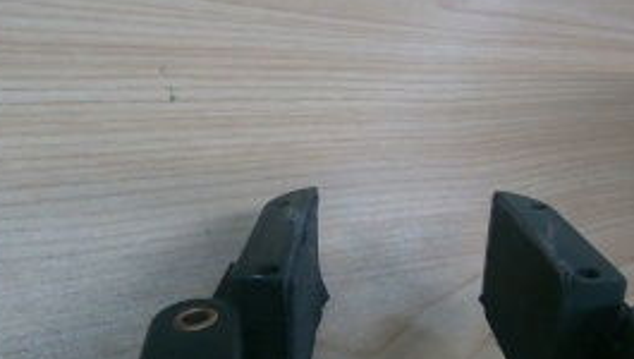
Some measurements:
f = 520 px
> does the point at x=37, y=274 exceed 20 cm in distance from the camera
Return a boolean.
false
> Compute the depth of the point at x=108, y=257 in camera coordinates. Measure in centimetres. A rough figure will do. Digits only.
10
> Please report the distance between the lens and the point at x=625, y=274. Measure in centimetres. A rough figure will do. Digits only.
14
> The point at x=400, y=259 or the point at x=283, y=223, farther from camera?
point at x=400, y=259
